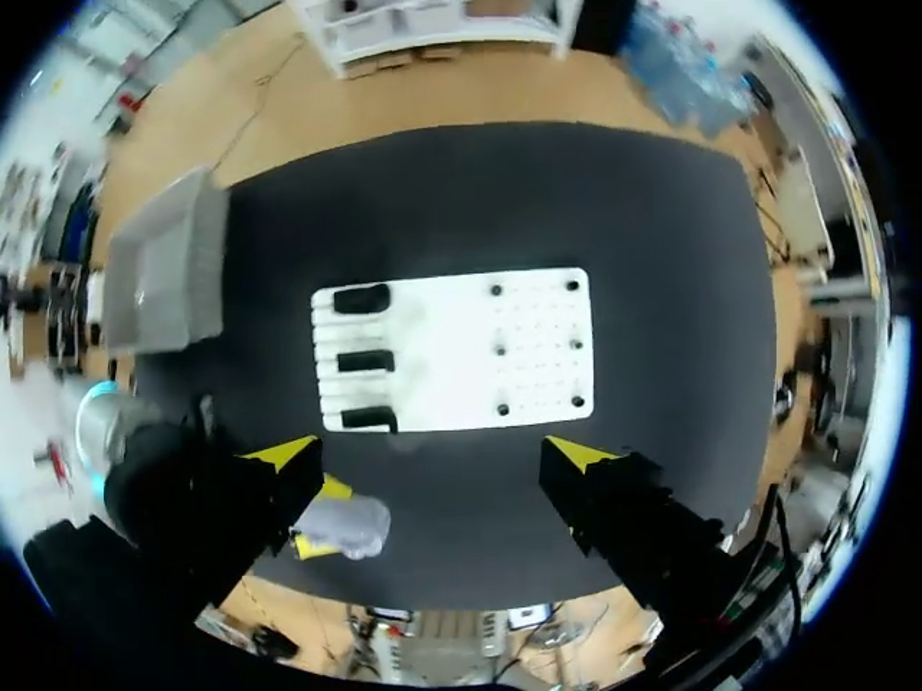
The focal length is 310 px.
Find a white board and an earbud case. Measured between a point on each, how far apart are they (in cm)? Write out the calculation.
White board: pixel (461, 362), depth ≈ 30.5 cm
Earbud case: pixel (349, 529), depth ≈ 11.9 cm
Gap in the image plane ≈ 9.1 cm
Depth gap = 30.5 − 11.9 = 18.6 cm
Straight-line distance = √(gap in the image plane² + depth gap²) = √(9.1² + 18.6²) = 20.7 cm
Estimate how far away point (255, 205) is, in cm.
33.6
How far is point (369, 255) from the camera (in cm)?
32.0
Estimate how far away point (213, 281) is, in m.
0.325
